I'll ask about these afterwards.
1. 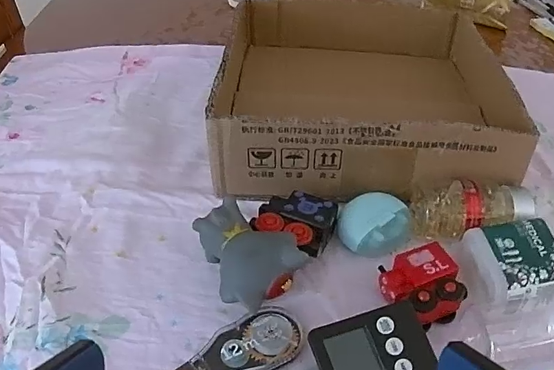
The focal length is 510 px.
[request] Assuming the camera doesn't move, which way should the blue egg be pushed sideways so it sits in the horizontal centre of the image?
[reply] left
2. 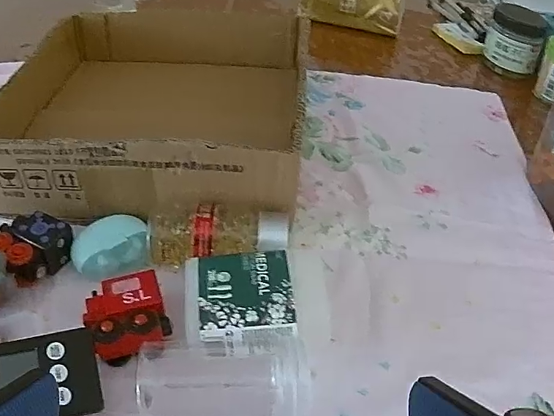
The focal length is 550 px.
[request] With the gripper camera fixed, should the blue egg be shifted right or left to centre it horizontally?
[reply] right
